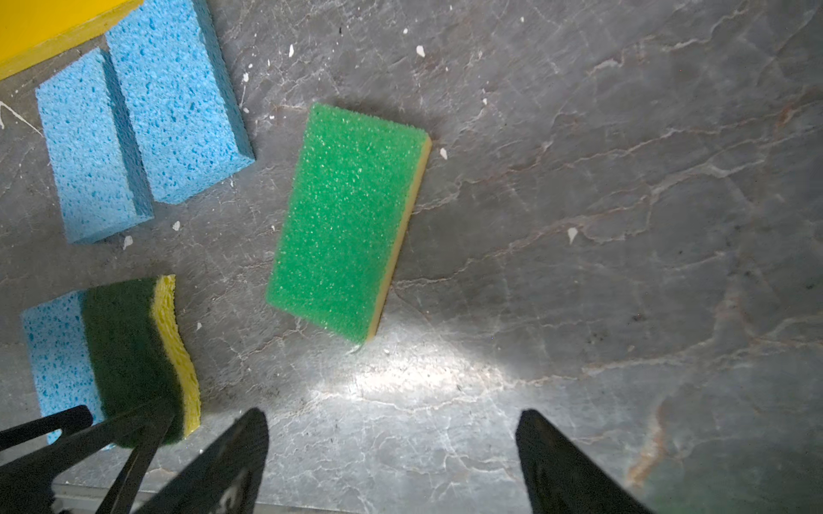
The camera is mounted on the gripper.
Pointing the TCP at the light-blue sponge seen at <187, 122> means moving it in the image up.
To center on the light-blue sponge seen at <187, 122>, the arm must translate left.
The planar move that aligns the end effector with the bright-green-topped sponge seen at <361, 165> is 1.5cm to the left and 5.9cm up.
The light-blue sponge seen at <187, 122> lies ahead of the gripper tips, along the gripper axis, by 14.6cm.
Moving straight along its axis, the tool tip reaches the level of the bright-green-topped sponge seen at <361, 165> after 9.9cm.
